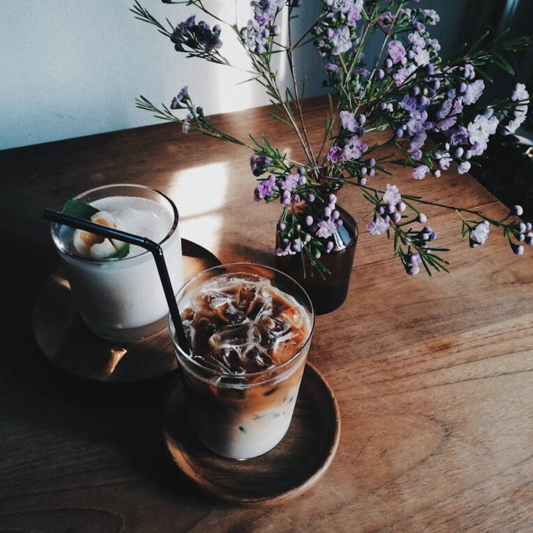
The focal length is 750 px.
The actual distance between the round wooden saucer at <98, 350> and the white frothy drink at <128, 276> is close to 0.064 m.
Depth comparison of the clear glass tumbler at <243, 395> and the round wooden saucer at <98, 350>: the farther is the round wooden saucer.
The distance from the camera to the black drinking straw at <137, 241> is 0.429 m.
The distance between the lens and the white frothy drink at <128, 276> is 0.484 m.
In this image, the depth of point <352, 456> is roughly 0.469 m.
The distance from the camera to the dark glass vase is 0.515 m.
